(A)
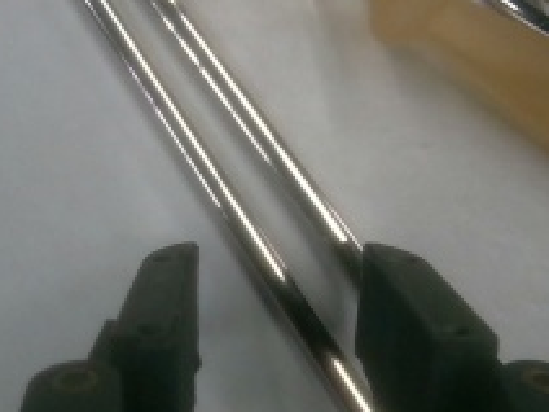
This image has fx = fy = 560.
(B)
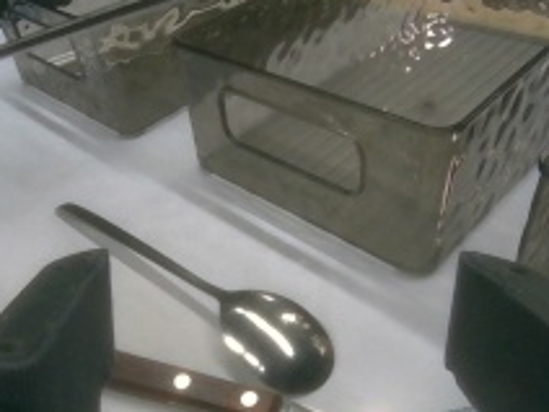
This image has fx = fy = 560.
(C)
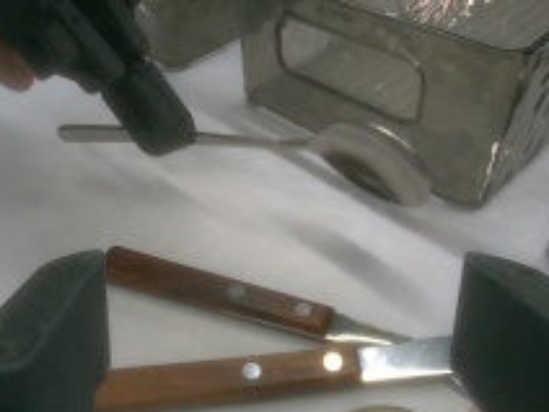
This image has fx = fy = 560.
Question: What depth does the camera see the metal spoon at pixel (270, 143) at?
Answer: 295 millimeters.

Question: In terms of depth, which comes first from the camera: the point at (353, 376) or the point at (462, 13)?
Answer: The point at (353, 376).

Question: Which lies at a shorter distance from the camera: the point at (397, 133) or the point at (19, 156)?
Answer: The point at (397, 133).

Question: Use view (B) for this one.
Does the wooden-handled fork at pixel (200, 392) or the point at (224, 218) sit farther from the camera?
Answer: The point at (224, 218).

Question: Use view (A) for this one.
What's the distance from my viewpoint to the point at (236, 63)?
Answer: 115 millimeters.

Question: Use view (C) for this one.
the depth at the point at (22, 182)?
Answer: 285 millimeters.

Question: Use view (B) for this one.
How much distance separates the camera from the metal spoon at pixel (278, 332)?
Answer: 220 millimeters.

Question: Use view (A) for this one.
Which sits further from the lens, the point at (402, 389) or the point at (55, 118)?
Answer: The point at (55, 118).

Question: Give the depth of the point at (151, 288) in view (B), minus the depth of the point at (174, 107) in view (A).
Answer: 143 millimeters.

